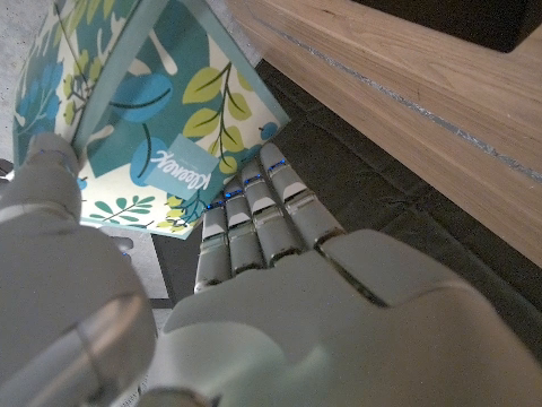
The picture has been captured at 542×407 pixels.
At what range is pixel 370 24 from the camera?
1.143 feet

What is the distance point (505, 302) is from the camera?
0.512 meters

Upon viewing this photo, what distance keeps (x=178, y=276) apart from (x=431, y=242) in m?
0.786

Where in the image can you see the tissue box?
(147, 113)

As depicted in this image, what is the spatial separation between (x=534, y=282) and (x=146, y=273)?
5.205 ft

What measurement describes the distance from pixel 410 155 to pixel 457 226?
0.166m

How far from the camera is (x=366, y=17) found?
34.6 cm

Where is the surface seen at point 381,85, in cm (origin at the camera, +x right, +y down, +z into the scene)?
(17.9, -18.0, 45.2)

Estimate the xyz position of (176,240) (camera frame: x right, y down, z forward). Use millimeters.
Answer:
(-381, 135, 971)

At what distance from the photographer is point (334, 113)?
2.620 ft

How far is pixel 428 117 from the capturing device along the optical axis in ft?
1.349

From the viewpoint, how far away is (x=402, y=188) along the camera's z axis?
0.650 metres

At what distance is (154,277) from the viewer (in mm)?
1537

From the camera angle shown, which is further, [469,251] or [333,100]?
[333,100]

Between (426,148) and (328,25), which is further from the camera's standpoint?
(426,148)

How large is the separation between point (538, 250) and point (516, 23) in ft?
1.604

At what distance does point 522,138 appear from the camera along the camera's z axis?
301mm

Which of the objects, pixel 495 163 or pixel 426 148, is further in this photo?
pixel 426 148
